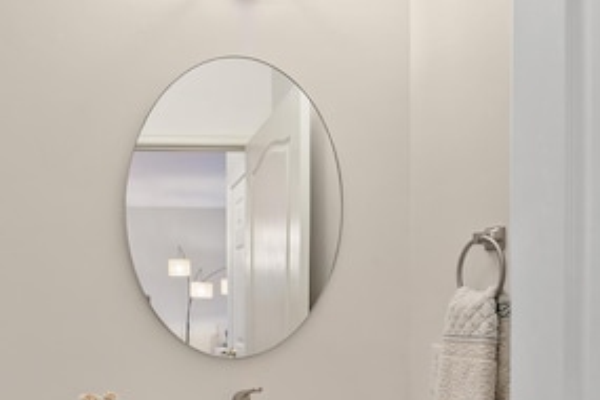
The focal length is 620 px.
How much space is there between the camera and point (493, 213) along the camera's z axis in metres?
1.29

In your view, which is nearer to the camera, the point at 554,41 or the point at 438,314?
the point at 554,41

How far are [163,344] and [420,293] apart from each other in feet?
2.06

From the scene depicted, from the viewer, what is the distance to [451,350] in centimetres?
123

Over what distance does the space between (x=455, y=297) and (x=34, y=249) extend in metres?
0.93

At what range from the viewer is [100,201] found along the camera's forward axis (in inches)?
56.6

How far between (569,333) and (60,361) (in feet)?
3.43

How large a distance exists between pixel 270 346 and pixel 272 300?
113 mm

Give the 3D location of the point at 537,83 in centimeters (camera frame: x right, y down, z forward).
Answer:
(31, -15, 96)

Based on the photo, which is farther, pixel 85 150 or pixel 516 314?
pixel 85 150

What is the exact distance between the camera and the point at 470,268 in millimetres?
1354

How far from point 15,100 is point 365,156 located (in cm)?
86

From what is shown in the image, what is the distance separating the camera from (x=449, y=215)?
1450mm

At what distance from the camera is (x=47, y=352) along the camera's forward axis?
52.9 inches

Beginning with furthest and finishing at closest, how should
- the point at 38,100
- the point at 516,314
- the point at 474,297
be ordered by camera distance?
the point at 38,100 > the point at 474,297 > the point at 516,314

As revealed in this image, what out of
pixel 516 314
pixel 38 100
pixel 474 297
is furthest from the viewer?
pixel 38 100

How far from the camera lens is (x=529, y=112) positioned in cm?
97

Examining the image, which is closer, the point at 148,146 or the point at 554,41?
the point at 554,41

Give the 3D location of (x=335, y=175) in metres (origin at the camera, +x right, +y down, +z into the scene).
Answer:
(0.08, -0.05, 1.61)

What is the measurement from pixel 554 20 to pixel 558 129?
14 centimetres

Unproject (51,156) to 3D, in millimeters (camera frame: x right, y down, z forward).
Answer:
(-594, -107, 1422)

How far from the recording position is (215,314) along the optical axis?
4.81 feet

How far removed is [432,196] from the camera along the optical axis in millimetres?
1533
